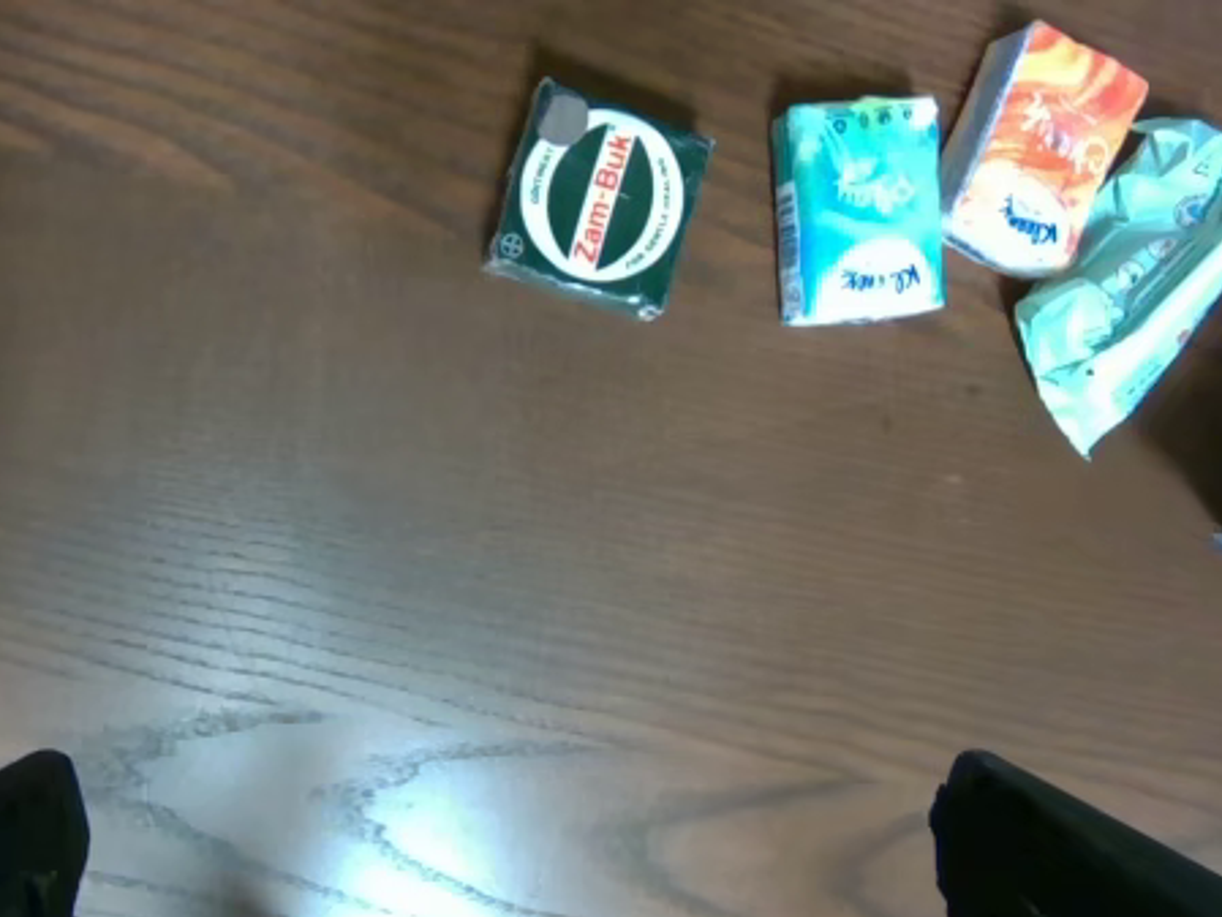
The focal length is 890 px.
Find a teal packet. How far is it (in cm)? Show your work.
Pixel: (855, 148)
Opposite edges: (854, 101), (863, 319)
Apparent size = √((863 - 854)² + (319 - 101)²) = 218 px
Actual size ≈ 7.3 cm
Distance = focal length × actual size / apparent size = 890 × 7.3 / 218 = 29.8 cm
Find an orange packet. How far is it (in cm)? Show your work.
Pixel: (1049, 112)
Opposite edges: (960, 119), (1102, 182)
Apparent size = √((1102 - 960)² + (182 - 119)²) = 155 px
Actual size ≈ 5.5 cm
Distance = focal length × actual size / apparent size = 890 × 5.5 / 155 = 31.6 cm
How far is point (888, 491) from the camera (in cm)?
34.8
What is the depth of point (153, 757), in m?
0.33
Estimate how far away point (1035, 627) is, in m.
0.36
